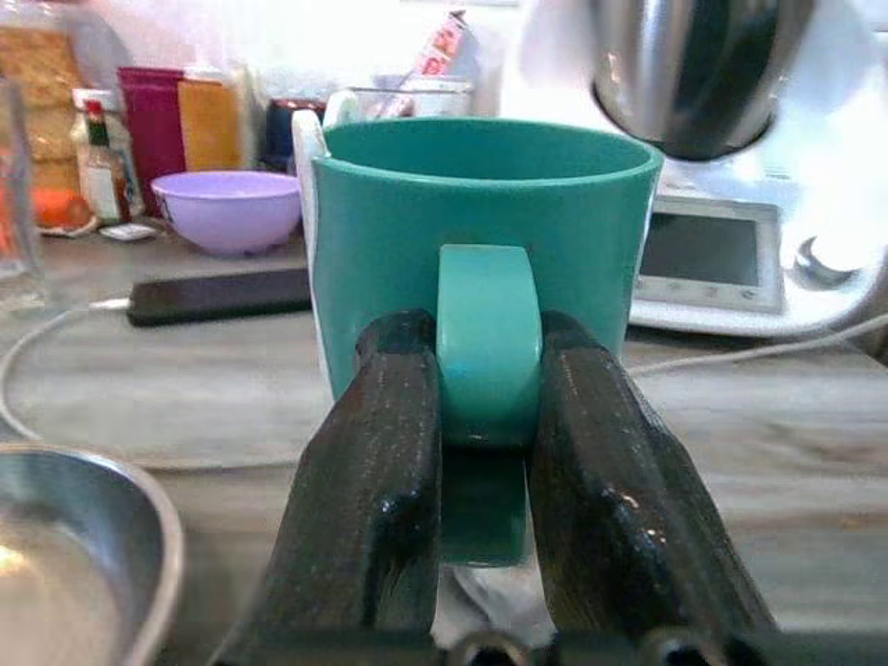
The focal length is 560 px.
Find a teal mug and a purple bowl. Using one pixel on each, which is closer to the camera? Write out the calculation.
Teal mug: at (486, 222), depth ≈ 9.2 cm
Purple bowl: at (226, 211), depth ≈ 49.4 cm
Depths: 9.2 < 49.4
Closer to the camera: teal mug
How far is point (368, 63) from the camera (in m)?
0.65
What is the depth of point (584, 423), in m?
0.06
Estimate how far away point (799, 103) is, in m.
0.44
